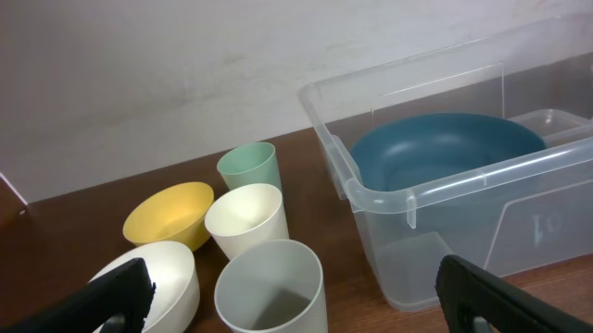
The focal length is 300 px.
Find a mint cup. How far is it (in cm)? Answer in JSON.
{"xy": [239, 160], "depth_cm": 39.9}
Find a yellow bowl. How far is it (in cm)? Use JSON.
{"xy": [165, 218], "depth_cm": 43.0}
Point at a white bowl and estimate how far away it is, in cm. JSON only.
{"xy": [168, 255], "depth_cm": 32.7}
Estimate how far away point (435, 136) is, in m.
0.405
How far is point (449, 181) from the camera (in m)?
0.171
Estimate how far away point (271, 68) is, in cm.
56.3
